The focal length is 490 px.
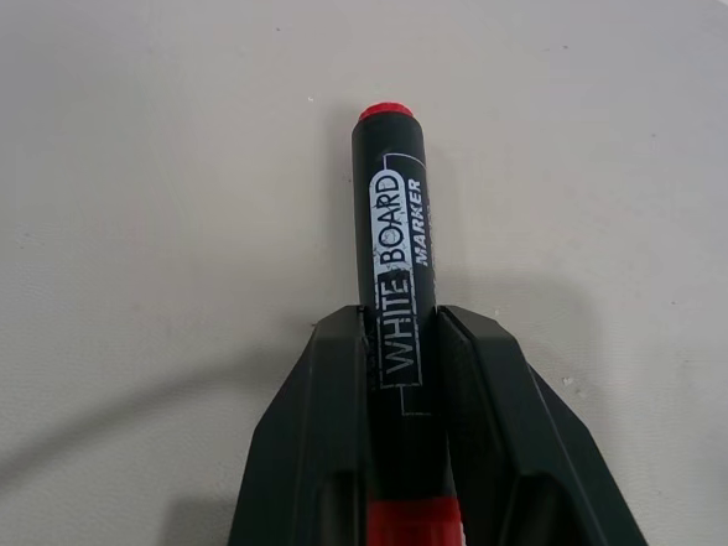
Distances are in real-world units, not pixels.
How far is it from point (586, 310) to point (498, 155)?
46 millimetres

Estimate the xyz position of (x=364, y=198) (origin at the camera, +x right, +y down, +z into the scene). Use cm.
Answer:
(0.0, -1.6, 10.7)

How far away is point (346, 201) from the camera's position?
0.398ft

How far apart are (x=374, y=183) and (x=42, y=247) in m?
0.07

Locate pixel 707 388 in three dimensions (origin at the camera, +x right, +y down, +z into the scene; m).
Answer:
(0.080, 0.027, 0.110)

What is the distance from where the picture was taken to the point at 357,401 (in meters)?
0.07

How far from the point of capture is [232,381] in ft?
0.33

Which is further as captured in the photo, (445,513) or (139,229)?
(139,229)

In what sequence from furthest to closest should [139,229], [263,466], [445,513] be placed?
[139,229]
[445,513]
[263,466]

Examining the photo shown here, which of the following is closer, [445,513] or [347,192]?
[445,513]

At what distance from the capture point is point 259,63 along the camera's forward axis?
0.445 feet

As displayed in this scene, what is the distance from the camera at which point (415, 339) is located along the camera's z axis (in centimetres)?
9.2

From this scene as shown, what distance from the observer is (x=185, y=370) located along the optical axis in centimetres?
10.0

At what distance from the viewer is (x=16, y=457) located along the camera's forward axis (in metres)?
0.09

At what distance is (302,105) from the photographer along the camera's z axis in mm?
131

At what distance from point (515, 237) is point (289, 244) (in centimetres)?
5.5

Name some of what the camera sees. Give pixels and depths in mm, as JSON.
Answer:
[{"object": "slim red-and-black marker", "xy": [395, 249], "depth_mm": 100}]

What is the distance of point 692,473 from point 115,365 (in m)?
0.12
